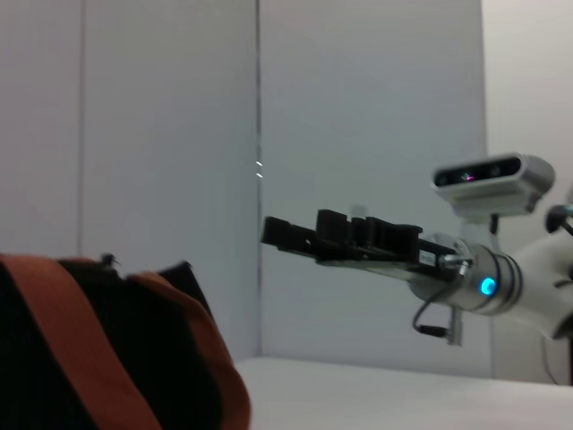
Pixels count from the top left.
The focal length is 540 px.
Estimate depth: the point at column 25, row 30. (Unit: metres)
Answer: Approx. 0.615 metres.
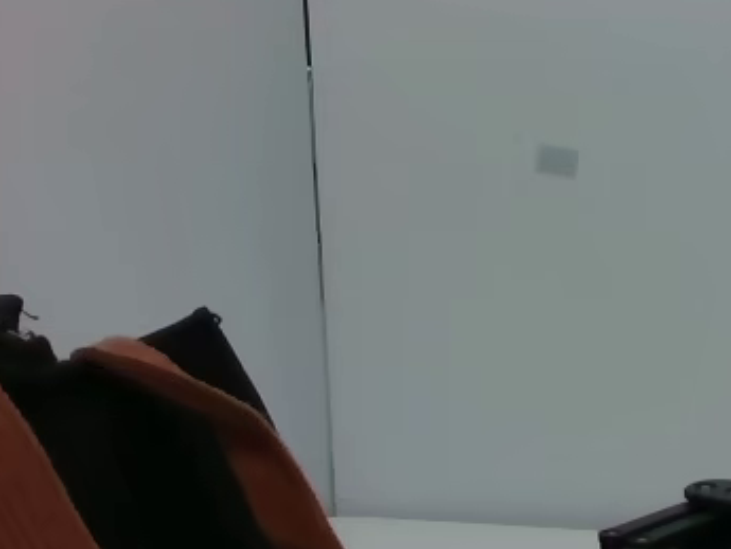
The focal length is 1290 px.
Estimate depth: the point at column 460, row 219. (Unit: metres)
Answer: Approx. 0.930 metres.
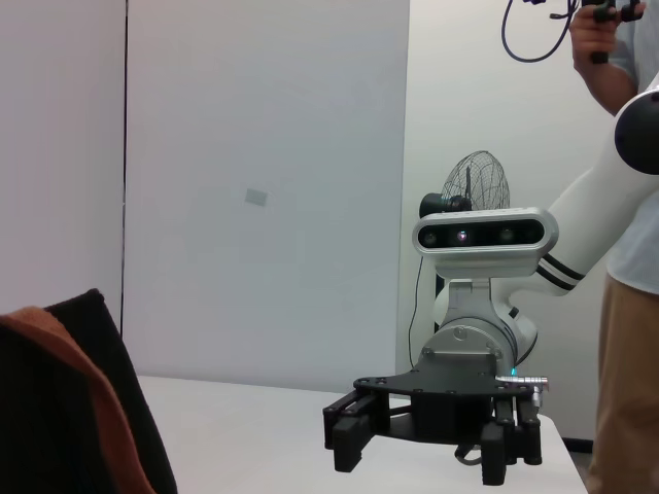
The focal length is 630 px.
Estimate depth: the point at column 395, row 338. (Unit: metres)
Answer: Approx. 0.843 metres.
